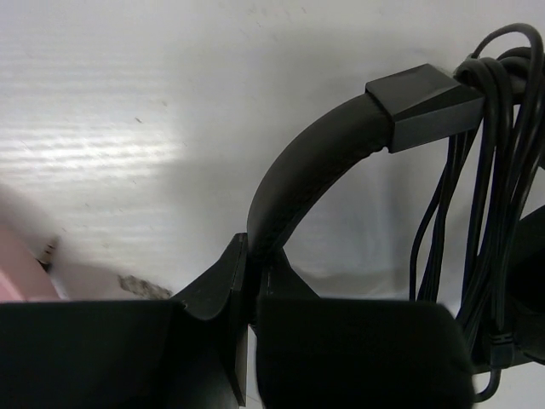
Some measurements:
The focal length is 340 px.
**camera to the spot at [124, 45] distance pls
A: 151 centimetres B: 33 centimetres C: 71 centimetres D: 16 centimetres**
D

**Say the depth of the spot at [440, 200].
A: 7 centimetres B: 9 centimetres C: 13 centimetres D: 5 centimetres**
C

**Distance from camera to the spot at [311, 63]: does it exceed 35 centimetres?
A: Yes B: No**
B

**Please tell me the depth of the spot at [418, 89] as seen from the camera.
A: 9 centimetres B: 18 centimetres C: 36 centimetres**
A

